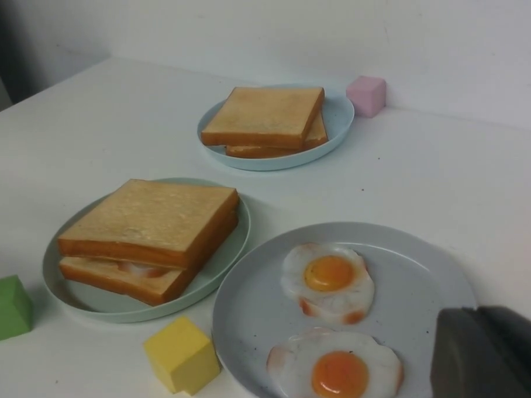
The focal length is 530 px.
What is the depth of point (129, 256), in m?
0.431
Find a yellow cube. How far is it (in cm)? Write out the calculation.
Position in the image: (180, 351)
Opposite edges: (161, 329), (204, 386)
Span in the image = sqrt((204 - 161)^2 + (386 - 329)^2) = 71 px
Real span ≈ 4.9 cm
Depth = focal length * real span / span in the image = 530 * 4.9 / 71 = 36.6 cm
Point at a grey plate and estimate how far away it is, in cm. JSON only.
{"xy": [417, 275], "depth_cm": 42.3}
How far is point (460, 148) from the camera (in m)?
0.559
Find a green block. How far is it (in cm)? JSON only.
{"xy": [1, 311], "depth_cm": 42.1}
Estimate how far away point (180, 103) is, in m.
0.754
